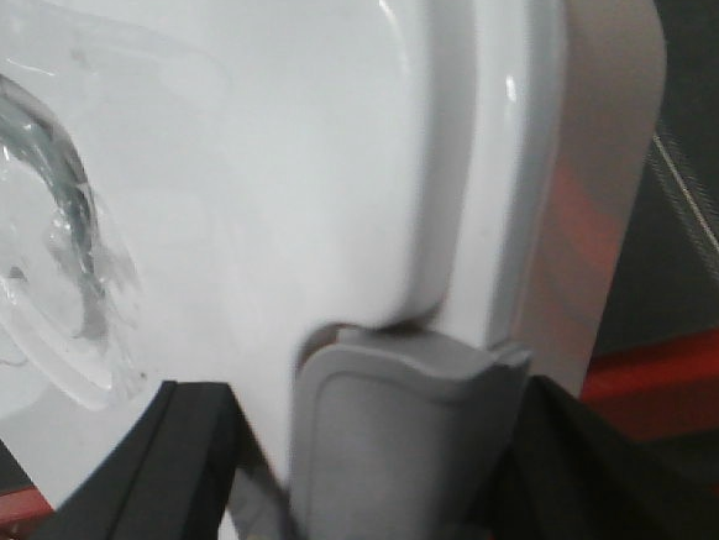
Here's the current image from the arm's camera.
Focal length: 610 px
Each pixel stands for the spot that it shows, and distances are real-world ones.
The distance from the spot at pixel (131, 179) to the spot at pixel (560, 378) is 85 mm.
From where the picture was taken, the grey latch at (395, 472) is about 89 mm away.
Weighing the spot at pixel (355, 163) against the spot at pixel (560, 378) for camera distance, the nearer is the spot at pixel (355, 163).
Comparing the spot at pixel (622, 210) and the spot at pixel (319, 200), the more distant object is the spot at pixel (622, 210).
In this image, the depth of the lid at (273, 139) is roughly 79 mm.
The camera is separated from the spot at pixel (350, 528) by 100 mm.
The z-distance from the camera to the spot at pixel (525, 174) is 74 mm.
